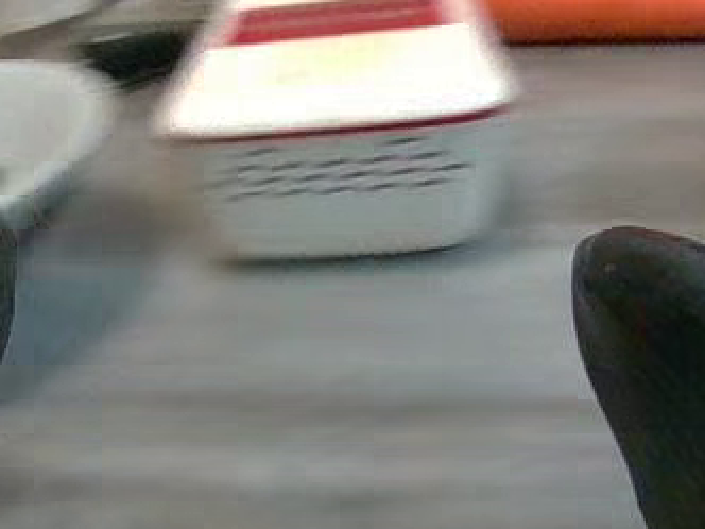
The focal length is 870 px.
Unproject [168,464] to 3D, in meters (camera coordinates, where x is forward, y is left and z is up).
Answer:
(0.200, 0.043, -0.046)

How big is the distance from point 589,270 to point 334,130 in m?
0.145

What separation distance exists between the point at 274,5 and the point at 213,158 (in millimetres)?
99

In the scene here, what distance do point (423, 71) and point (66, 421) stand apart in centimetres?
13.5

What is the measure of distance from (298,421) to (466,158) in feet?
0.292

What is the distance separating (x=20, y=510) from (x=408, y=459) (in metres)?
0.087

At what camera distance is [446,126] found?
24.0cm

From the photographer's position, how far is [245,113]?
0.241 m

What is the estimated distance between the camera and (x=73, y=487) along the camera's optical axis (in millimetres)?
195

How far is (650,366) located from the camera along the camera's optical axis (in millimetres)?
90

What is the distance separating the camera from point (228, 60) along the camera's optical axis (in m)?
0.276

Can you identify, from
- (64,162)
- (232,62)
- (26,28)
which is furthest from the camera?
(26,28)

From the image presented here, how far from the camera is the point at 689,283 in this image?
0.086 metres

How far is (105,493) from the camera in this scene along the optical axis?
0.193 m

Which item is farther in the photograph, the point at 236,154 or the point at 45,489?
the point at 236,154

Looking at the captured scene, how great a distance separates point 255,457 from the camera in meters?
0.200

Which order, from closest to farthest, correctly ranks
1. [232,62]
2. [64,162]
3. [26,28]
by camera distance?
[64,162] → [232,62] → [26,28]

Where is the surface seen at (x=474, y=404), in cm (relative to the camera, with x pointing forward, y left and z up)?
(21.1, -2.8, -3.2)

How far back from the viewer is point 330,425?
8.19 inches

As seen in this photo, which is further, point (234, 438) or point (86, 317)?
point (86, 317)

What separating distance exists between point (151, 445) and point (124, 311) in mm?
61

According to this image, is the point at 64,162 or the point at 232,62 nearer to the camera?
the point at 64,162

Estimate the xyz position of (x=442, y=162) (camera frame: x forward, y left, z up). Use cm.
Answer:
(24.8, -2.5, 2.9)
